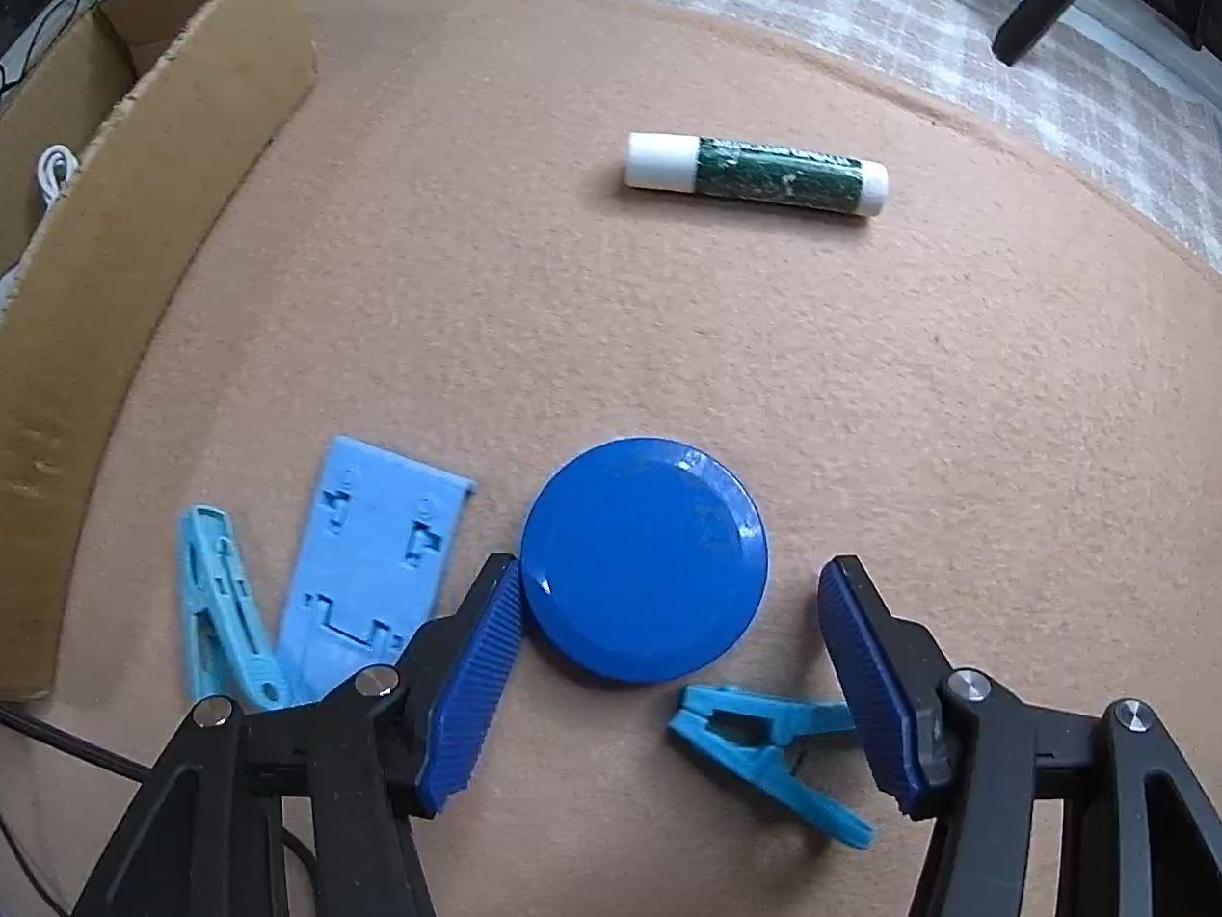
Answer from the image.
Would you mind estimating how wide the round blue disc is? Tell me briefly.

Probably around 4.8 cm.

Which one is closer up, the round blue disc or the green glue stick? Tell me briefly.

Looks like the round blue disc.

